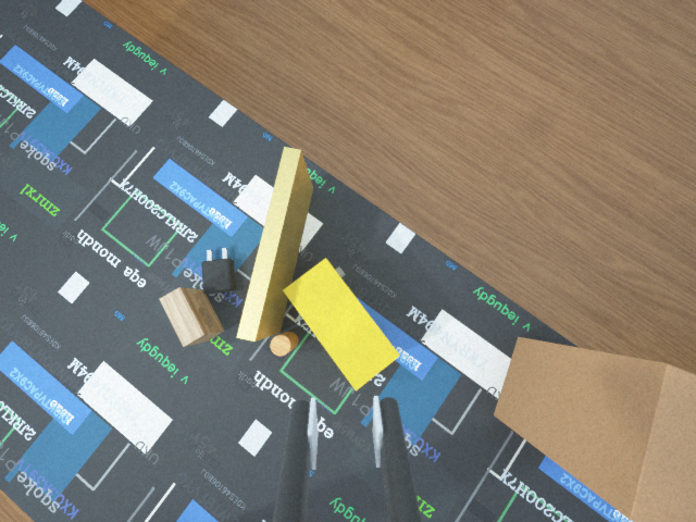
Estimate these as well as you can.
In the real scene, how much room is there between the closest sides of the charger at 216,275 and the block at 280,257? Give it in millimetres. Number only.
55
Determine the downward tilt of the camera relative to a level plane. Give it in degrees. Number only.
81
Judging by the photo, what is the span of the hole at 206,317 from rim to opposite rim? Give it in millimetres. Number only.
31
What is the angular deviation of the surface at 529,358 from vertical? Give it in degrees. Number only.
0
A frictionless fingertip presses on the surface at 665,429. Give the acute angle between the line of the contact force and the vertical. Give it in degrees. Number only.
0
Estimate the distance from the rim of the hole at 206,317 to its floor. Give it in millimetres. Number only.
7
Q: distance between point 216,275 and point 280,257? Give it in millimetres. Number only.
130
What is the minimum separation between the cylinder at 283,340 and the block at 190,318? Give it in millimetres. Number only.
81
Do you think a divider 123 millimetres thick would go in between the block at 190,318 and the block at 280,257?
no
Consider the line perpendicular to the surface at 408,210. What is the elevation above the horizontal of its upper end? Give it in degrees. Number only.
90
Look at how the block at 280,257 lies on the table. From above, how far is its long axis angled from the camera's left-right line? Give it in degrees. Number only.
78
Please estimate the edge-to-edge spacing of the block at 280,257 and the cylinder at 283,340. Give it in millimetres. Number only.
5
